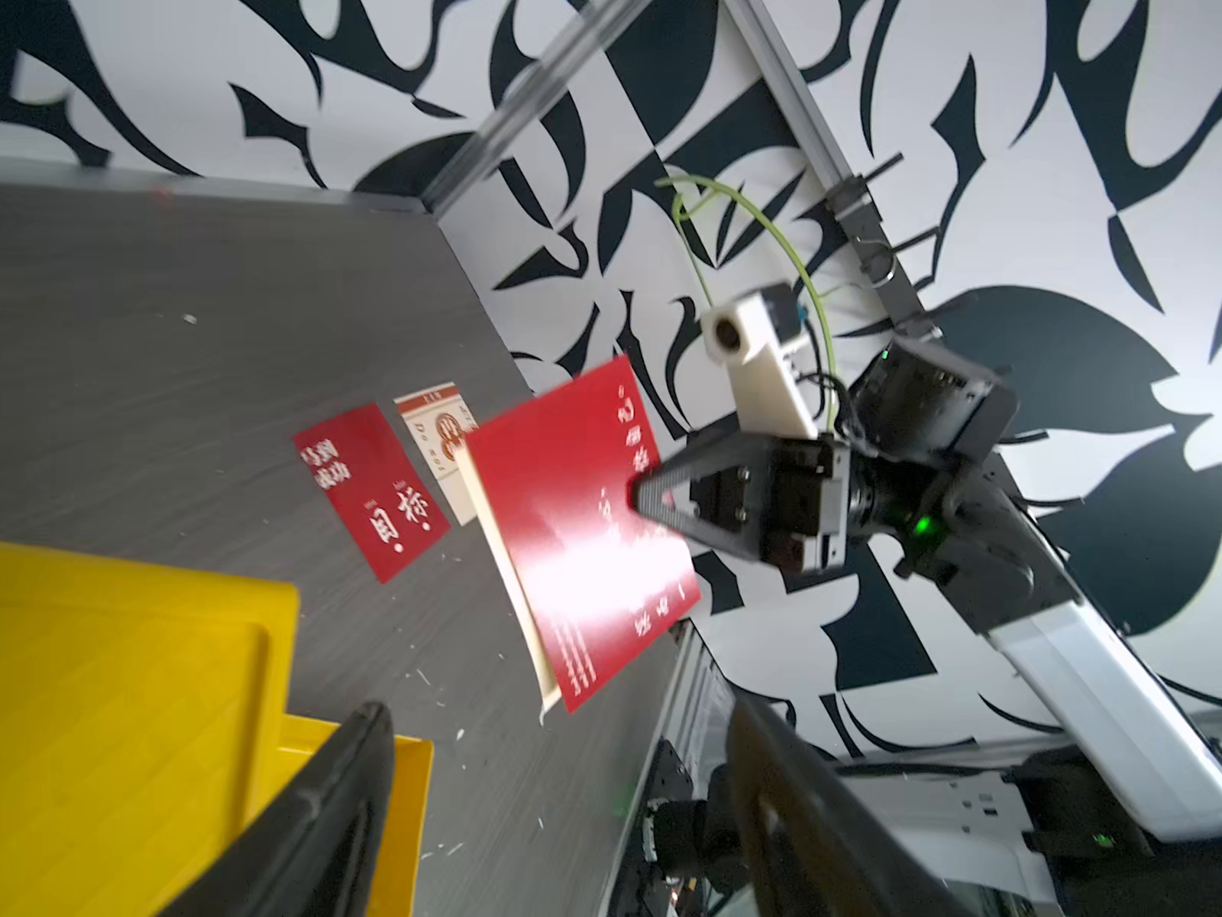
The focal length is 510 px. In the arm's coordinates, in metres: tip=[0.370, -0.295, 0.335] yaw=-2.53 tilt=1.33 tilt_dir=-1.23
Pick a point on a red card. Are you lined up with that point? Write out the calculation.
Red card: at (352, 453)
Going straight down, the gripper lands at: (89, 863)
Offset right in the picture ≈ 0.058 m
Offset up in the picture ≈ 0.286 m
Picture right, in the arm's axes = (cos(yaw), sin(yaw)) = (cos(-2.53), sin(-2.53)) = (-0.819, -0.574)
Picture up, in the arm's axes = (-sin(yaw), cos(yaw)) = (0.574, -0.819)
Move = offset right × picture right + offset up × picture up = 0.058 × (-0.819, -0.574) + 0.286 × (0.574, -0.819) = (0.117, -0.268) m
Goal = tip + move = (0.370, -0.295) + (0.117, -0.268) = (0.487, -0.563) m
Distance to move = √(0.117² + (-0.268)²) = 0.292 m
Lined up (within 0.02 m)? 0.292 ≥ 0.02, so no
